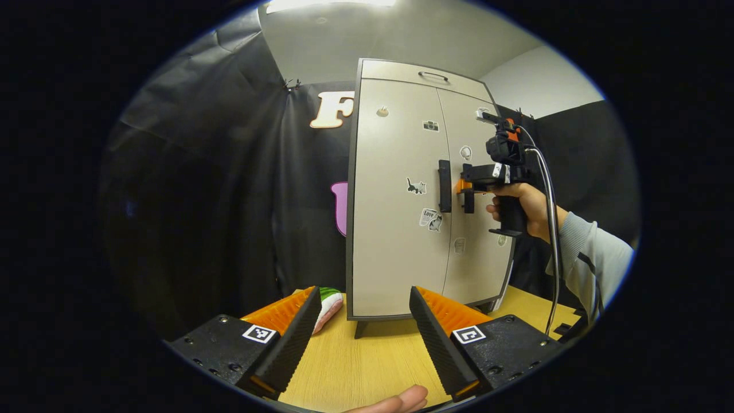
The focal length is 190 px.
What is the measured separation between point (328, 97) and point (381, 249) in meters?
0.940

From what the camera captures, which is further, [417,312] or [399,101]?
[399,101]

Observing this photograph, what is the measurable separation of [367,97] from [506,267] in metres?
0.721

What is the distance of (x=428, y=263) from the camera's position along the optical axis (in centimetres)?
42.6

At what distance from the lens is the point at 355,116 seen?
0.422 m

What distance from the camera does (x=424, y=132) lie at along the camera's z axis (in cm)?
43.2

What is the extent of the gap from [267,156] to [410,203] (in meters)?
0.704

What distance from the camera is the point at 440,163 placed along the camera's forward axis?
398 mm

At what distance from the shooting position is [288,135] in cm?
82.4

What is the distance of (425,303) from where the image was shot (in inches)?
4.32

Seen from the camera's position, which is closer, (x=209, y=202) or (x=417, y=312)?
(x=417, y=312)

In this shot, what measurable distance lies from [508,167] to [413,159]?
0.236 metres

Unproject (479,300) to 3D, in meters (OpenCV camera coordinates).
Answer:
(0.352, 0.327, 0.426)

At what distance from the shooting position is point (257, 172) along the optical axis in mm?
666

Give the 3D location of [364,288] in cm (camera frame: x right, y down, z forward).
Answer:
(-0.4, 22.6, 41.7)

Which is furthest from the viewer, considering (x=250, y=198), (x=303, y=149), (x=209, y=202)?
(x=303, y=149)

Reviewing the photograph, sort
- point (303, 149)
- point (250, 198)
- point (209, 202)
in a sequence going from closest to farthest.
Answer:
1. point (209, 202)
2. point (250, 198)
3. point (303, 149)

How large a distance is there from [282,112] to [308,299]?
107.2cm

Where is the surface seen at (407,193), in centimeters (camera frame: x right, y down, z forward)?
(9.6, -4.1, 42.4)

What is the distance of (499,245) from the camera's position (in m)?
0.436

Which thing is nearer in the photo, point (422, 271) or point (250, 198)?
point (422, 271)

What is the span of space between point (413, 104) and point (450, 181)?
0.277 metres

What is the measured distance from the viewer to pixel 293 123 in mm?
829
